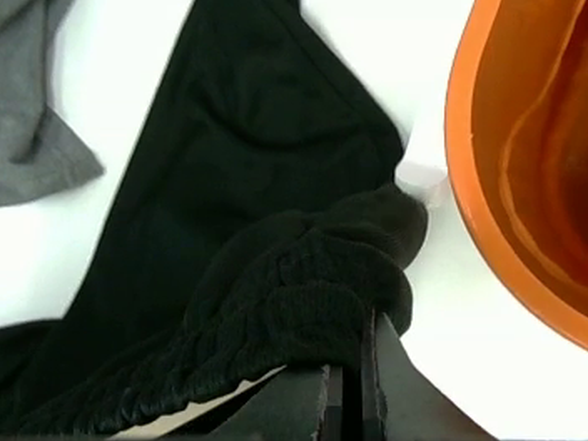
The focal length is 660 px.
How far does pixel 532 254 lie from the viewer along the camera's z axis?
0.654 feet

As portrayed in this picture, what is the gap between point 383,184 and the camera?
14.22 inches

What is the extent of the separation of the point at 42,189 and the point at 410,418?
42.1 centimetres

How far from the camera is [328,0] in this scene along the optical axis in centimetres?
40.3

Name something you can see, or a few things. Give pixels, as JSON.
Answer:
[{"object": "orange basket", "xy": [522, 209]}]

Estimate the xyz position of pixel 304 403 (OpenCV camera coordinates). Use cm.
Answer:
(0.2, 2.6, 9.2)

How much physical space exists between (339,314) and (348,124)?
263 mm

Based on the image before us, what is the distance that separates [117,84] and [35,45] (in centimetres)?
6.6

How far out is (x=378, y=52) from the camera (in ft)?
1.268

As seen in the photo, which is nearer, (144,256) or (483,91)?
(483,91)

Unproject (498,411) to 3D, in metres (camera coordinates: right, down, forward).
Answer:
(0.111, 0.104, 0.342)

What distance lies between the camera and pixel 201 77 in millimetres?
428

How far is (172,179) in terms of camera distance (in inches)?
16.84

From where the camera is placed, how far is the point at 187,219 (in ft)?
1.366

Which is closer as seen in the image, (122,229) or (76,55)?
(122,229)

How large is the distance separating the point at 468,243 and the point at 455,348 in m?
0.059

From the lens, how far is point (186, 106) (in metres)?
0.429

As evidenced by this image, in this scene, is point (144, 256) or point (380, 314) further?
point (144, 256)
